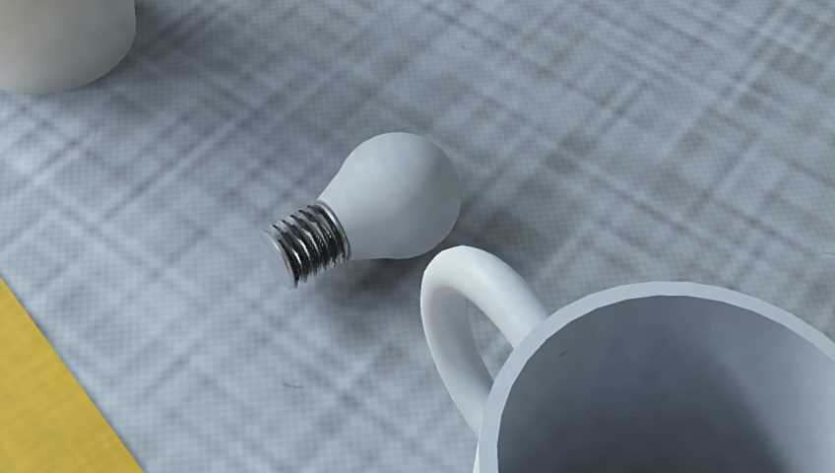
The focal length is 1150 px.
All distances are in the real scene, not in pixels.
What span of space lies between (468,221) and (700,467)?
9.5 centimetres

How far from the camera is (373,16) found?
0.357 m

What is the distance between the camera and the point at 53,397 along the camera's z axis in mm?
273

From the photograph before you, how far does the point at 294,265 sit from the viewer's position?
277mm

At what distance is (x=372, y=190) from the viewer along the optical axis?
0.279 metres

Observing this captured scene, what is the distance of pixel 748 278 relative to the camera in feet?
0.992

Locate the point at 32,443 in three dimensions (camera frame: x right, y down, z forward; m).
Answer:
(-0.089, 0.048, 0.266)

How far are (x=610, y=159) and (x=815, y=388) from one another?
13.2 centimetres

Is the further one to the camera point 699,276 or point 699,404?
point 699,276

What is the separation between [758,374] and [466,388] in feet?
0.213

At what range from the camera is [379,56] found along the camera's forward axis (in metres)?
0.346

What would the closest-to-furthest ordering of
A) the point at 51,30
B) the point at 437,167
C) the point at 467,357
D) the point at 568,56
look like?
the point at 467,357 → the point at 437,167 → the point at 51,30 → the point at 568,56

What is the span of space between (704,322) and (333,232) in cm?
10.3

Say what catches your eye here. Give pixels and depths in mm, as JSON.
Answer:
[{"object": "bulb", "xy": [369, 210], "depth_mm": 279}]

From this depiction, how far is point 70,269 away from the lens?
0.296 m

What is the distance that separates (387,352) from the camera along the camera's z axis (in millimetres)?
285

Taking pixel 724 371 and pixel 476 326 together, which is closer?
pixel 724 371

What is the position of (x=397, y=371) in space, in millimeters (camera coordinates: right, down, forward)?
(-5, 33, 282)
